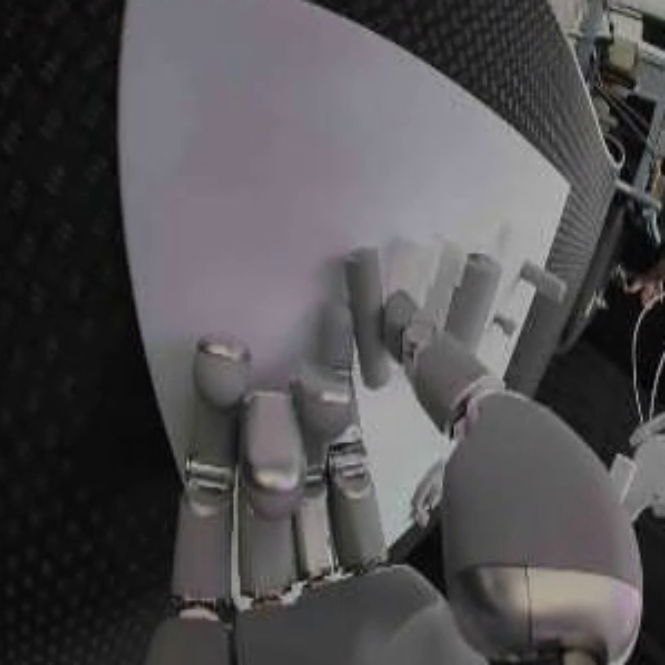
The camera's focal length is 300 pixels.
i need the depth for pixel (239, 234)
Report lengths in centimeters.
Depth: 9.8 cm.
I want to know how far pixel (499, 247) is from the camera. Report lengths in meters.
Roughly 0.210 m.
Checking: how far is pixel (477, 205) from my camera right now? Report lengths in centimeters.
17.2 cm or so.
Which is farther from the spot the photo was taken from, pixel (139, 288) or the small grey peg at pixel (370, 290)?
The small grey peg at pixel (370, 290) is further.
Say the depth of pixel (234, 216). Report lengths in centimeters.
Depth: 9.5 cm.
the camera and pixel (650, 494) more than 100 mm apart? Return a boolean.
true
